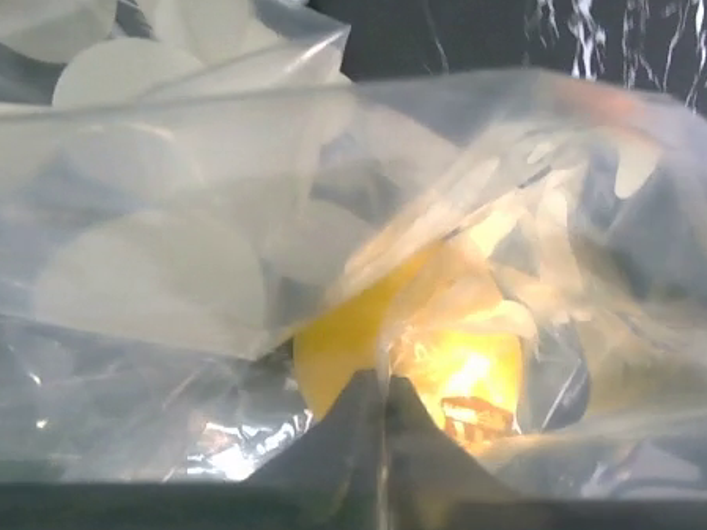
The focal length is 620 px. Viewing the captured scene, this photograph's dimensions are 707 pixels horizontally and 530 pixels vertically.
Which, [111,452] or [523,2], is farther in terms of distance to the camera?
[523,2]

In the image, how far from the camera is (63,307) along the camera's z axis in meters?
0.143

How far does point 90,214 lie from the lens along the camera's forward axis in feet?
0.471

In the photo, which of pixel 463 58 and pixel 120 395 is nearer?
pixel 120 395

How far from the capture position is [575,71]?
258 millimetres

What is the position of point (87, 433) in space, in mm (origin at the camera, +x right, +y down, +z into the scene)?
(-64, 41, 149)

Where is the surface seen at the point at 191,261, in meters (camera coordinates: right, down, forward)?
(-0.041, -0.001, 0.158)

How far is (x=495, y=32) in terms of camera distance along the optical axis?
0.218 metres

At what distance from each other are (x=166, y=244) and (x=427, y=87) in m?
0.101

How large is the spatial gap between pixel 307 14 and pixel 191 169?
52mm

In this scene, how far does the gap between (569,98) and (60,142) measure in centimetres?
19.8

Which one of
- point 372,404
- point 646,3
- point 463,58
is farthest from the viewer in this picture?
point 646,3

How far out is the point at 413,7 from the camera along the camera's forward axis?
19.1cm

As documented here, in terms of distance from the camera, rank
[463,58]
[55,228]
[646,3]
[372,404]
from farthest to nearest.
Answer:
[646,3] → [463,58] → [55,228] → [372,404]

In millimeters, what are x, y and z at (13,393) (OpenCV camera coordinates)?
(-76, 29, 139)

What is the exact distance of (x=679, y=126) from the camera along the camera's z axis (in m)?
0.317

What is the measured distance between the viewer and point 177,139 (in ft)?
0.494

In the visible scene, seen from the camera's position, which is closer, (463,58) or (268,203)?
(268,203)

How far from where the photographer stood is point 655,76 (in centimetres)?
30.6

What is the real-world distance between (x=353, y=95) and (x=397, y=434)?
0.380ft

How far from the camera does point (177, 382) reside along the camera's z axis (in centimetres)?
15.8

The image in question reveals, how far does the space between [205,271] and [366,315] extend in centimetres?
4.3

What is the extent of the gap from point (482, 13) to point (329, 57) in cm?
6.7
